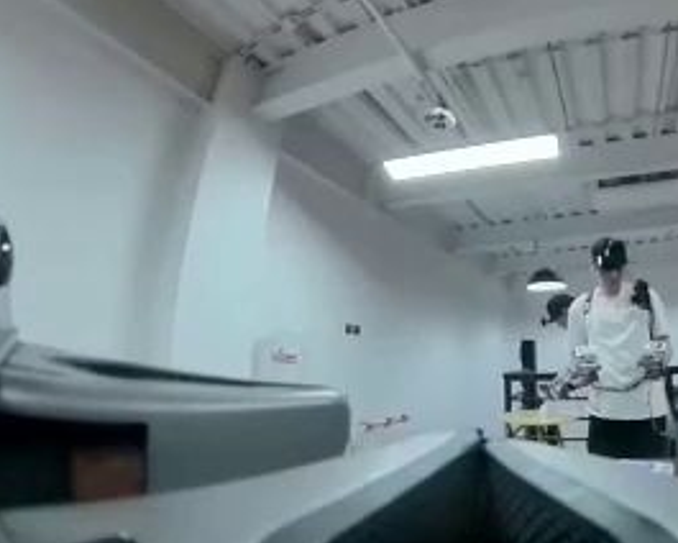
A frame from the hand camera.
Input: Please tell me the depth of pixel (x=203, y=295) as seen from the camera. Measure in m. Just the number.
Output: 2.400
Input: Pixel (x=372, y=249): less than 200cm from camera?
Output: No
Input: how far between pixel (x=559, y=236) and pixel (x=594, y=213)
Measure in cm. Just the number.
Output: 60.0
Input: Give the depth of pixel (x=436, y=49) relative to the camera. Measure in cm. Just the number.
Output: 178.7
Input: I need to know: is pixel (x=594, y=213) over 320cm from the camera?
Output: Yes
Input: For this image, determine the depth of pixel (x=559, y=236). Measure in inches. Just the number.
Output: 181.5
